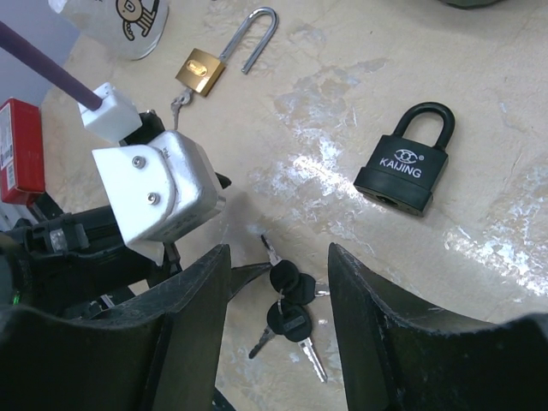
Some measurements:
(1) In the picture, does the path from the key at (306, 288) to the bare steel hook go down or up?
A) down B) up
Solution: B
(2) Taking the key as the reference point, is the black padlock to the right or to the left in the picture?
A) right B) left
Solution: A
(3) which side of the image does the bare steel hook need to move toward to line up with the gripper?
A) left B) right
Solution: B
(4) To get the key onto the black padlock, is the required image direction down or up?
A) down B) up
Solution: B
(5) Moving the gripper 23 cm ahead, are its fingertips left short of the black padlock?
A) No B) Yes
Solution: A
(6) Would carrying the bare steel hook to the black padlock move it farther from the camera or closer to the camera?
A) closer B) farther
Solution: A
